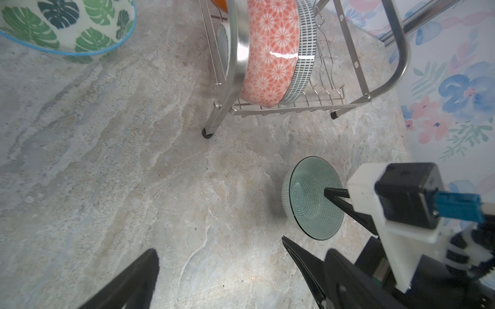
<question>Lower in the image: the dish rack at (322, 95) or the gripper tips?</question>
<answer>the gripper tips</answer>
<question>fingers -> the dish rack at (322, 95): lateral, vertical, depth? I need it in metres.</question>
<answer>0.188 right / 0.028 up / 0.356 forward</answer>
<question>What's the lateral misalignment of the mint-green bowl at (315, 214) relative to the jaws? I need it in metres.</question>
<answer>0.120 right</answer>
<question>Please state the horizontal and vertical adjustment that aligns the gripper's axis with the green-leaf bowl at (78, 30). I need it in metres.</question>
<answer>0.189 left / 0.122 up</answer>
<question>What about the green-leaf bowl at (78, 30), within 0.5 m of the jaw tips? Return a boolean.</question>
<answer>true</answer>
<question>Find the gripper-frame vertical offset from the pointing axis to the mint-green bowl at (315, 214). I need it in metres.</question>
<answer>0.117 down</answer>
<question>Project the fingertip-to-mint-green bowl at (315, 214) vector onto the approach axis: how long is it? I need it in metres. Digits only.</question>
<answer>0.153</answer>
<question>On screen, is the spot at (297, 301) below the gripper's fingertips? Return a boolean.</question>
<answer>true</answer>
